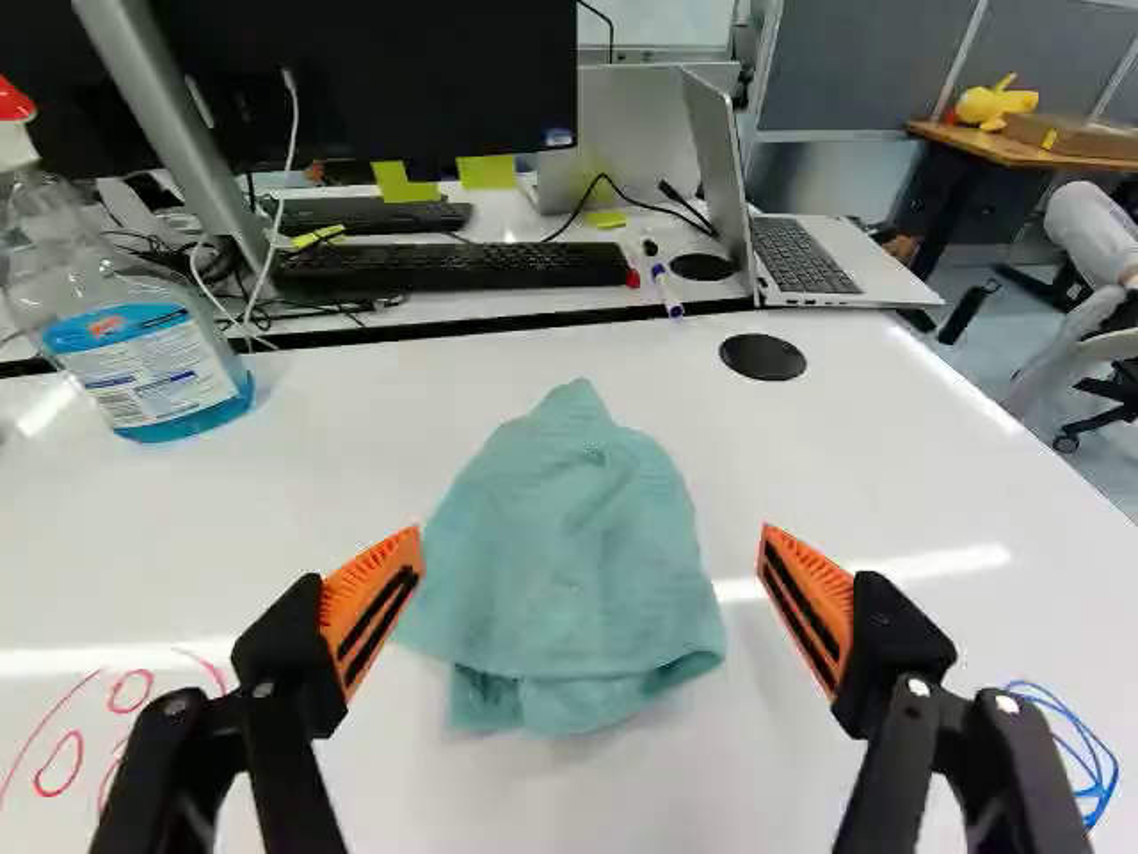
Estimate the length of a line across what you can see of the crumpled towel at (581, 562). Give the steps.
Physical size ≈ 18.8 cm
Edges: (436, 659), (687, 493)
Size in the image = √((687 − 436)² + (659 − 493)²) = 301 px
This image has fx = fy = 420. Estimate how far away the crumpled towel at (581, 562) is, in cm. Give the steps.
Distance from the camera = focal length × physical size ÷ size in the image = 420 × 18.8 ÷ 301 = 26.2 cm
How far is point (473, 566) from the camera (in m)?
0.260
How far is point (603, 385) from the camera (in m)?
0.428
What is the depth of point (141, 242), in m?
0.506
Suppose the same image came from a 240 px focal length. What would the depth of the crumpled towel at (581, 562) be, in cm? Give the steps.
Distance from the camera = focal length × physical size ÷ size in the image = 240 × 18.8 ÷ 301 = 15.0 cm
